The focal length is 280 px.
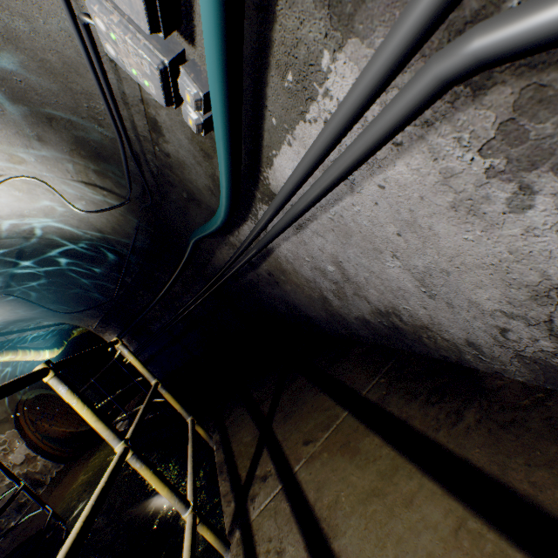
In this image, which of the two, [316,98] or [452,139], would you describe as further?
[316,98]

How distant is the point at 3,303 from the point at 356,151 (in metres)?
7.87

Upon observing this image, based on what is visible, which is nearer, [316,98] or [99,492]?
[316,98]

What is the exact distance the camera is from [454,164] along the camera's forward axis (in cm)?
69

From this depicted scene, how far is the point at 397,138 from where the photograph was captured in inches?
29.9

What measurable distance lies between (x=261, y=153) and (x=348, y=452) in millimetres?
1516

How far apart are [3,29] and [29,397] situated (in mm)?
12791

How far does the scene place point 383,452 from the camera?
123 cm

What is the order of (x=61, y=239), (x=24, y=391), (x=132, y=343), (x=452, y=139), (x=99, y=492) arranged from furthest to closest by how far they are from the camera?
1. (x=24, y=391)
2. (x=132, y=343)
3. (x=61, y=239)
4. (x=99, y=492)
5. (x=452, y=139)

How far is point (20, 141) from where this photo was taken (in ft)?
9.00

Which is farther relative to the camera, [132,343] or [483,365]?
[132,343]

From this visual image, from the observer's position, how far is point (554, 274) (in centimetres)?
69

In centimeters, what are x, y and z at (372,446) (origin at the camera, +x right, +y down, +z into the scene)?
(43, 77, 129)

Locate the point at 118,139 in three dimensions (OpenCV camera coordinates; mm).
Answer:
(-1348, -1165, 2338)

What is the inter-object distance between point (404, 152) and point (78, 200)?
4.36 metres

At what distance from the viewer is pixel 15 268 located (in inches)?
198

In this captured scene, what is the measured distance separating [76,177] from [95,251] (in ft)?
7.00

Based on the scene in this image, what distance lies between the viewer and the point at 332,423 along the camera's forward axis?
1605 mm

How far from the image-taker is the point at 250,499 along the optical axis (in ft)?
5.11

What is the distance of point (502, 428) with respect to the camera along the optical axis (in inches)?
38.5

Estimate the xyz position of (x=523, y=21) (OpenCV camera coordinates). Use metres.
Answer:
(0.34, -0.36, 0.39)

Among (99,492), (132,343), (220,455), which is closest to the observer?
(99,492)

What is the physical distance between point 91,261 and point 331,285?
5.21 m
